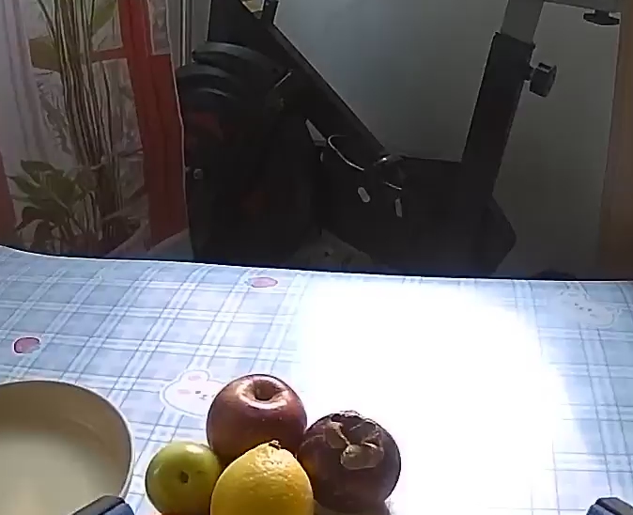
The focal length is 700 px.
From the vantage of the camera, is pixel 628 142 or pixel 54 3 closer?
pixel 628 142

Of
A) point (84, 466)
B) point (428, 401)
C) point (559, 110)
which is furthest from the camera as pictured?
point (559, 110)

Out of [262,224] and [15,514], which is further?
[262,224]

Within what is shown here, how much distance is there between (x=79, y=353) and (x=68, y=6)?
0.754m

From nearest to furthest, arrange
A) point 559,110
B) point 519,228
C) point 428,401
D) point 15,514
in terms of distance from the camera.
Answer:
point 15,514, point 428,401, point 559,110, point 519,228

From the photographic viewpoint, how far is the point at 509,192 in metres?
1.439

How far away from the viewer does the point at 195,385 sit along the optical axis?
1.676 ft

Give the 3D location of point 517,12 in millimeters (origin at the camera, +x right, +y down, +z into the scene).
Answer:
(294, -372, 980)

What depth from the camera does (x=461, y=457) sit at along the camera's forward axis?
1.399 ft

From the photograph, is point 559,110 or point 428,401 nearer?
point 428,401

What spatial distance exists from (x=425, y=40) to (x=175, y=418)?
1130 millimetres

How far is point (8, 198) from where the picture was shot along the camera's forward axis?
108.5cm

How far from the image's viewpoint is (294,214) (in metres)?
1.402

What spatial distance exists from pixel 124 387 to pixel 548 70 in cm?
77.6

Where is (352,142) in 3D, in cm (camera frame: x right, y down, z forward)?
(5.5, -18.1, 109.5)

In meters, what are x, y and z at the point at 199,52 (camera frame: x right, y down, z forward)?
(-0.235, -0.412, 1.355)

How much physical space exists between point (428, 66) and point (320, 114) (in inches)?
12.09

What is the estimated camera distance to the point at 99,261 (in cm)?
70.8

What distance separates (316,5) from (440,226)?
62.7cm

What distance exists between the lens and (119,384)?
517mm

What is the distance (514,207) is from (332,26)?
0.555 metres

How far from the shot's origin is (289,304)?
609 millimetres

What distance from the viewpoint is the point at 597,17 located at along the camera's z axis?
0.911 meters
